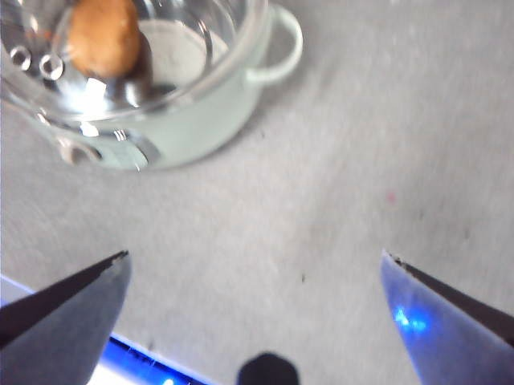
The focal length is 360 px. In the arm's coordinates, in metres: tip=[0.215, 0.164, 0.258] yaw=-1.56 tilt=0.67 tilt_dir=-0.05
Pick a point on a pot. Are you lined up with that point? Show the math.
Pot: pixel (200, 119)
Where the gripper would land if lowered straight down: (247, 286)
Offset right in the image ≈ -0.046 m
Offset up in the image ≈ 0.132 m
Image right, in the arm's axes = (cos(yaw), sin(yaw)) = (cos(-1.56), sin(-1.56)) = (0.011, -1.000)
Image up, in the arm's axes = (-sin(yaw), cos(yaw)) = (1.000, 0.011)
Move = offset right × image right + offset up × image up = -0.046 × (0.011, -1.000) + 0.132 × (1.000, 0.011) = (0.131, 0.047) m
New position = tip + move = (0.215, 0.164) + (0.131, 0.047) = (0.346, 0.211) m
Length of the move = √(0.131² + 0.047²) = 0.139 m
Lined up (within 0.02 m)? 0.139 ≥ 0.02, so no
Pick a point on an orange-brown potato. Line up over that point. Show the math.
Orange-brown potato: pixel (104, 36)
Where the gripper would land if lowered straight down: (247, 286)
Offset right in the image ≈ -0.135 m
Offset up in the image ≈ 0.208 m
Image right, in the arm's axes = (cos(yaw), sin(yaw)) = (cos(-1.56), sin(-1.56)) = (0.011, -1.000)
Image up, in the arm's axes = (-sin(yaw), cos(yaw)) = (1.000, 0.011)
Move = offset right × image right + offset up × image up = -0.135 × (0.011, -1.000) + 0.208 × (1.000, 0.011) = (0.207, 0.137) m
New position = tip + move = (0.215, 0.164) + (0.207, 0.137) = (0.422, 0.301) m
Length of the move = √(0.207² + 0.137²) = 0.248 m
Lined up before moving (within 0.02 m)? 0.248 ≥ 0.02, so no
